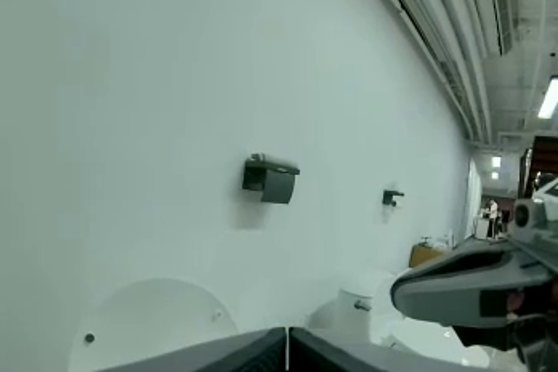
Determine whether the small black box is wider than 10 cm. (yes/no)
Answer: yes
Could you estimate how far the small black box is from the camera? Tell me briefly.
Answer: Depth: 76.4 cm.
